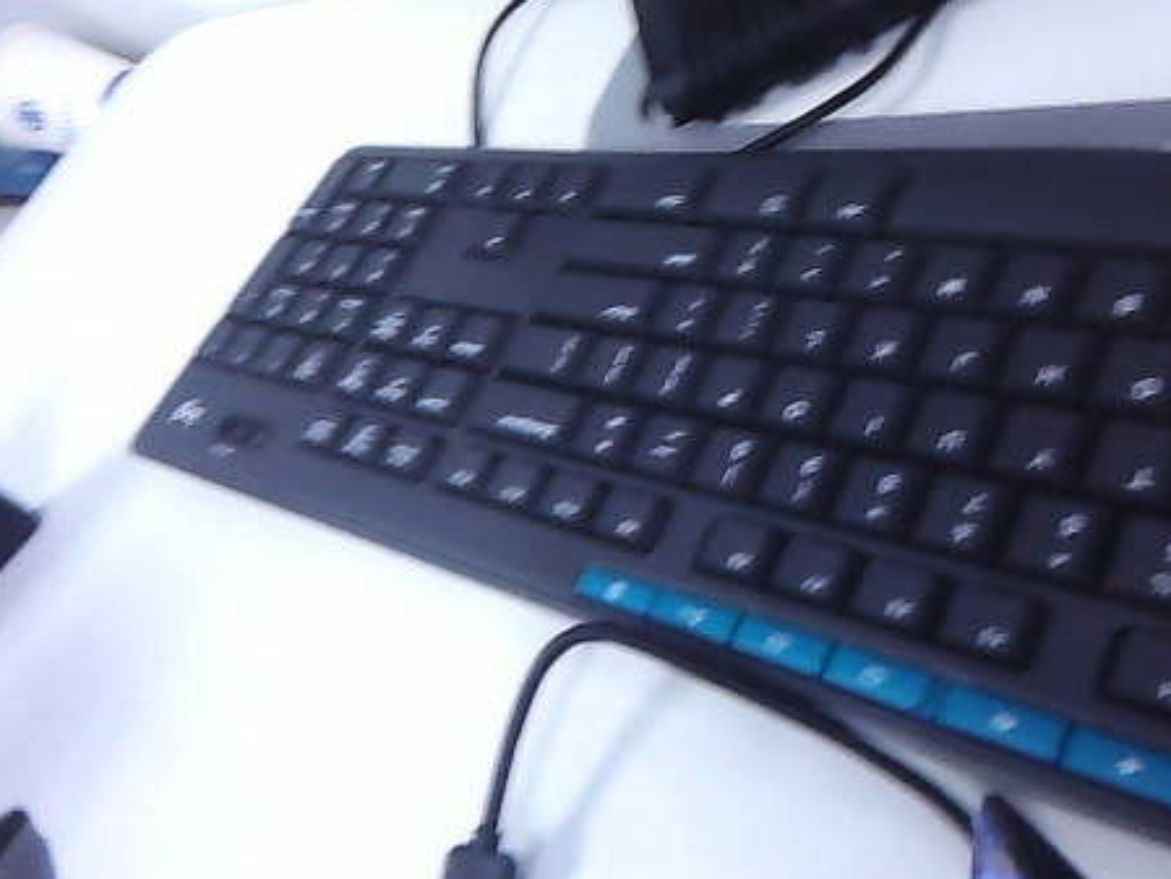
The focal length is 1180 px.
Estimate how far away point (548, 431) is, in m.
0.309
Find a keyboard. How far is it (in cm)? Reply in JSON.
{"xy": [1044, 455], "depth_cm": 23.6}
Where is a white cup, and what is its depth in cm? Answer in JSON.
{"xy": [43, 79], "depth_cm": 67.7}
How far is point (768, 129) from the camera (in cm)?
35.8
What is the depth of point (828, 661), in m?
0.236
